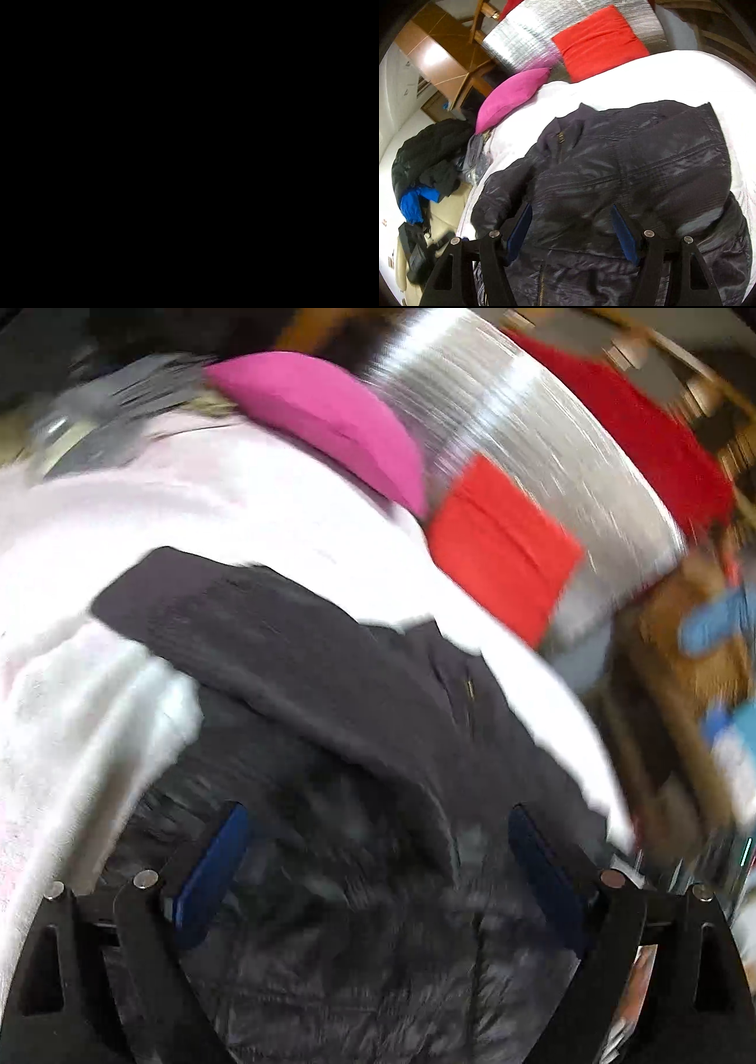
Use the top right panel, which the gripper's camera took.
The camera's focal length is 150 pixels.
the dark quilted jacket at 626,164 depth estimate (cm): 17.5
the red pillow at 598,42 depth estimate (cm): 45.4
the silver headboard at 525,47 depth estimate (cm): 63.3
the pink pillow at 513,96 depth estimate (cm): 47.9
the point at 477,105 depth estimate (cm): 78.2
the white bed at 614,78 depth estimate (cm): 37.1
